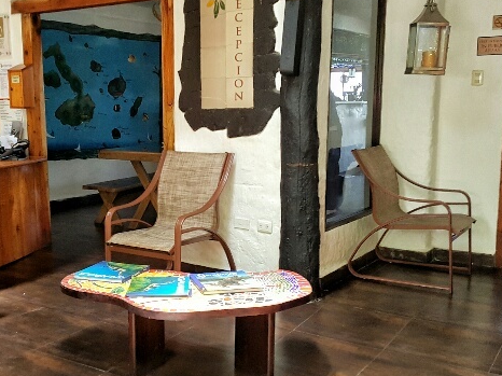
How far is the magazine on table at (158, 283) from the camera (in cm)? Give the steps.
Endpoints: (129, 285), (190, 285)
Real size ≈ 29.8 cm
Size in pixels = 190 - 129 = 61 px
Focal length ≈ 610 px
Distance from the camera = focal length * real size / size in pixels = 610 * 29.8 / 61 = 298.0 cm
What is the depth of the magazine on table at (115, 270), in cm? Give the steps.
Endpoints: (73, 275), (148, 266)
Real size ≈ 40.0 cm
Size in pixels = sqrt((148 - 73)^2 + (275 - 266)^2) = 76 px
Distance from the camera = focal length * real size / size in pixels = 610 * 40.0 / 76 = 321.1 cm
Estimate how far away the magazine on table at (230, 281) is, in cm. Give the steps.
Endpoints: (193, 284), (260, 280)
Real size ≈ 32.7 cm
Size in pixels = sqrt((260 - 193)^2 + (284 - 280)^2) = 67 px
Distance from the camera = focal length * real size / size in pixels = 610 * 32.7 / 67 = 297.7 cm
